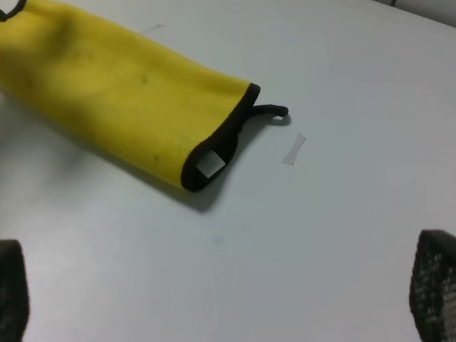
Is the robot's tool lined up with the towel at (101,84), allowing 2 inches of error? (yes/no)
no

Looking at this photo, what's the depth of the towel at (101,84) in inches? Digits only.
19.0

